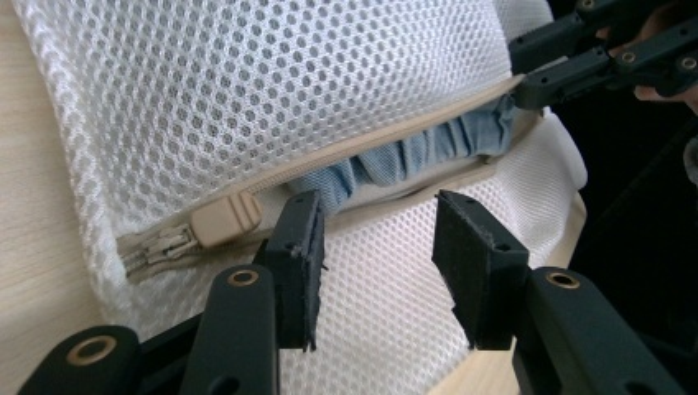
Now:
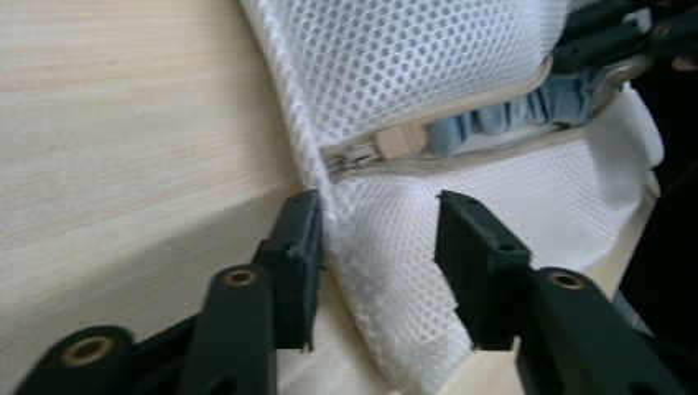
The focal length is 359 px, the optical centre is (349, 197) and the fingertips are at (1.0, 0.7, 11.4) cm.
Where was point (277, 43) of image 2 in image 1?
[67, 101]
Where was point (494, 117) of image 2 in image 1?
[383, 164]
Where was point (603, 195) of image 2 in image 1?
[522, 232]
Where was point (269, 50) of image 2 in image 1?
[56, 109]
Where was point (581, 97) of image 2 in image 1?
[501, 128]
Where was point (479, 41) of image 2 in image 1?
[354, 75]
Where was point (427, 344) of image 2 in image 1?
out of view
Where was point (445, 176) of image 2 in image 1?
[329, 238]
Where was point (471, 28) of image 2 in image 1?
[342, 61]
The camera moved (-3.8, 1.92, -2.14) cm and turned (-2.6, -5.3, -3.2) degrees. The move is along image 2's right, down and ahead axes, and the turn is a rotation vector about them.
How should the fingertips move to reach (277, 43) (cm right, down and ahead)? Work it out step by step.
Same point in image 1: (67, 101)
Lens distortion: small
Corrected for the turn = (67, 101) rotated by (2.6, 5.3, 3.2) degrees = (120, 76)
Shift in x = 120 - 277 = -157 px
Pixels from centre = 120 - 349 = -229 px
Depth = (focal length * move right - pixels from centre * move ahead) / shift = (359 * (-3.8) - (-229) * (-2.14)) / (-157) = (-1364.2 - 490.06) / (-157) = -1854.26 / (-157) = 11.8 cm
Right of the camera = (x - centre x) * depth / focal length = (277 - 349) * 11.8 / 359 = -2.4 cm
Down from the camera = (y - centre y) * depth / focal length = (43 - 197) * 11.8 / 359 = -5.1 cm
From the fingertips = (right, down, depth) - fingertips = (-2.4, -5.1, 11.8) - (1.0, 0.7, 11.4) = (-3.4, -5.8, 0.4) cm
If I closed now, would that point be between the fingertips? no
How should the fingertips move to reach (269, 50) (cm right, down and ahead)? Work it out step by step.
Same point in image 1: (56, 109)
Lens distortion: small
Corrected for the turn = (56, 109) rotated by (2.6, 5.3, 3.2) degrees = (110, 83)
Shift in x = 110 - 269 = -159 px
Pixels from centre = 110 - 349 = -239 px
Depth = (focal length * move right - pixels from centre * move ahead) / shift = (359 * (-3.8) - (-239) * (-2.14)) / (-159) = (-1364.2 - 511.46) / (-159) = -1875.66 / (-159) = 11.8 cm
Right of the camera = (x - centre x) * depth / focal length = (269 - 349) * 11.8 / 359 = -2.6 cm
Down from the camera = (y - centre y) * depth / focal length = (50 - 197) * 11.8 / 359 = -4.8 cm
From the fingertips = (right, down, depth) - fingertips = (-2.6, -4.8, 11.8) - (1.0, 0.7, 11.4) = (-3.6, -5.5, 0.4) cm
If I closed now, would that point be between the fingertips? no
